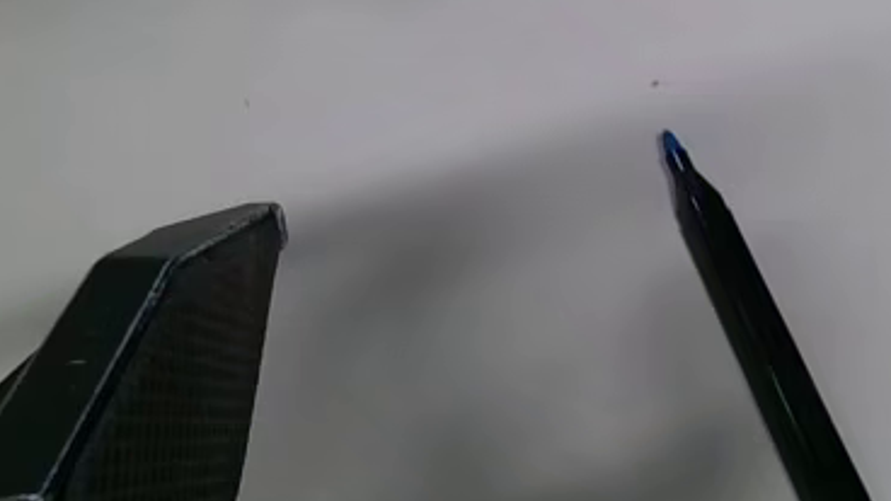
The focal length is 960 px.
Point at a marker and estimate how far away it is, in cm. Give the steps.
Position in the image: (785, 395)
Opposite edges: (786, 471), (843, 445)
Apparent size = √((843 − 786)² + (471 − 445)²) = 63 px
Physical size ≈ 1.2 cm
Distance = focal length × physical size / apparent size = 960 × 1.2 / 63 = 18.3 cm
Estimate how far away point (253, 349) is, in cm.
9.4
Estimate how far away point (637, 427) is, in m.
0.18
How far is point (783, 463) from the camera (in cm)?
18.6
